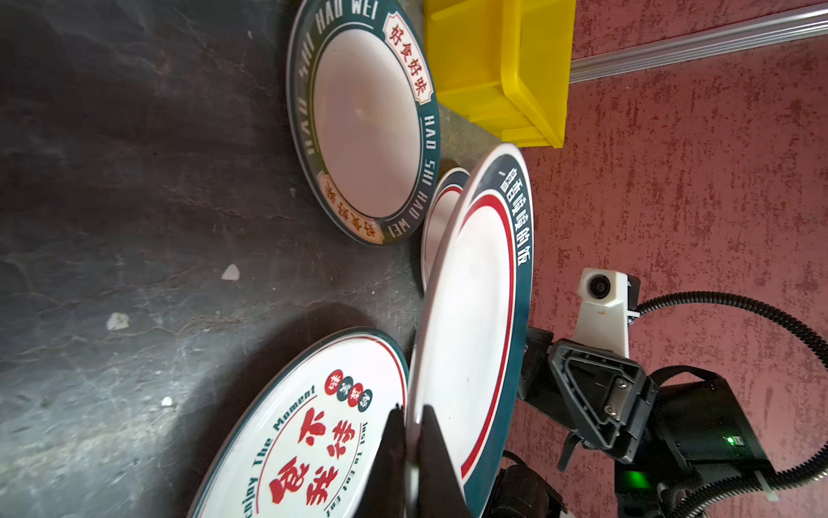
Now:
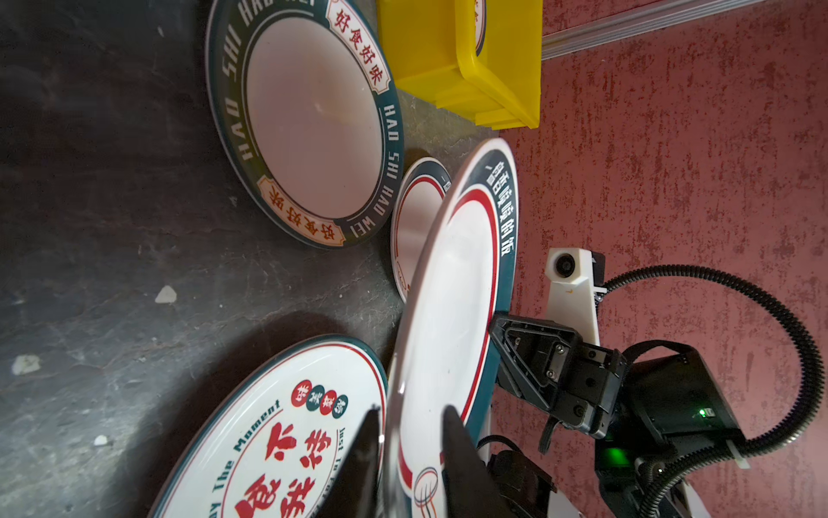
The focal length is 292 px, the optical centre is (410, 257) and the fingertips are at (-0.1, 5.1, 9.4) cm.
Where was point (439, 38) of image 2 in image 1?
[482, 55]
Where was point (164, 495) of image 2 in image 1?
[218, 463]
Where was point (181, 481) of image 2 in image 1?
[232, 451]
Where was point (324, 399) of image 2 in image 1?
[352, 391]
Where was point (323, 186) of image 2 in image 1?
[368, 186]
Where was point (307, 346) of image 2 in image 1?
[342, 336]
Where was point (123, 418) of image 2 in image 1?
[186, 383]
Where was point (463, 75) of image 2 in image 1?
[504, 92]
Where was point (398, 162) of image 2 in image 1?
[433, 169]
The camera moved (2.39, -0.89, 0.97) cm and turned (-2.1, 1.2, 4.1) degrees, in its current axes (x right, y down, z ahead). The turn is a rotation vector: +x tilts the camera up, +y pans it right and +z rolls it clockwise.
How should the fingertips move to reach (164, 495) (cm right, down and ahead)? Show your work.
Match in image 1: (218, 463)
Lens distortion: small
Without the rotation = (218, 463) rotated by (2.1, -1.2, -4.1) degrees = (229, 463)
Parallax in x = 229 - 164 = 65 px
Pixels from centre = 229 - 410 = -181 px
Depth = (focal length * move right - pixels from centre * move ahead) / parallax = (292 * 2.39 - (-181) * 0.97) / 65 = (697.88 - (-175.57)) / 65 = 873.45 / 65 = 13.4 cm
Right of the camera ≈ -11.3 cm
Down from the camera ≈ 10.2 cm
Offset = (right, down, depth) - fingertips = (-11.3, 10.2, 13.4) - (-0.1, 5.1, 9.4) = (-11.2, 5.1, 4.0) cm
Between the fingers? no
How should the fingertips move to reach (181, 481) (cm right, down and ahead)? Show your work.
Match in image 1: (232, 451)
Lens distortion: small
Without the rotation = (232, 451) rotated by (2.1, -1.2, -4.1) degrees = (242, 450)
Parallax in x = 242 - 181 = 61 px
Pixels from centre = 242 - 410 = -168 px
Depth = (focal length * move right - pixels from centre * move ahead) / parallax = (292 * 2.39 - (-168) * 0.97) / 61 = (697.88 - (-162.96)) / 61 = 860.84 / 61 = 14.1 cm
Right of the camera ≈ -11.1 cm
Down from the camera ≈ 10.1 cm
Offset = (right, down, depth) - fingertips = (-11.1, 10.1, 14.1) - (-0.1, 5.1, 9.4) = (-11.0, 5.0, 4.7) cm
Between the fingers? no
